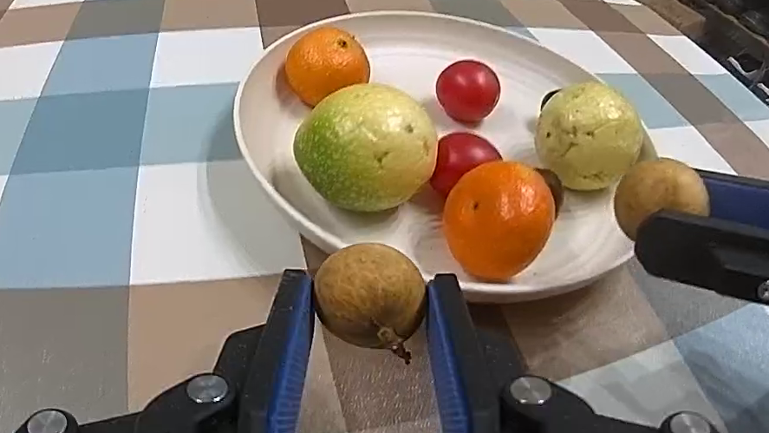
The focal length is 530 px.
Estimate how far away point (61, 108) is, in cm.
24.4
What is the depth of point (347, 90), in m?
0.193
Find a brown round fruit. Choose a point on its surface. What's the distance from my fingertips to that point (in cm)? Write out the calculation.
Where the fingertips would meet: at (368, 287), depth ≈ 13.1 cm
Brown round fruit: at (367, 288), depth ≈ 11.1 cm
Forward = object depth − fingertip depth = 11.1 − 13.1 = -2.0 cm
Right of the fingertips ≈ 0.0 cm
Down from the fingertips ≈ -0.5 cm
Total distance = √(forward² + right² + down²) = √((-2.0)² + 0.0² + (-0.5)²) = 2.1 cm
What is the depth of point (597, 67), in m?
0.354
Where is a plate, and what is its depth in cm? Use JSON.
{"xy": [410, 49], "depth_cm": 30.9}
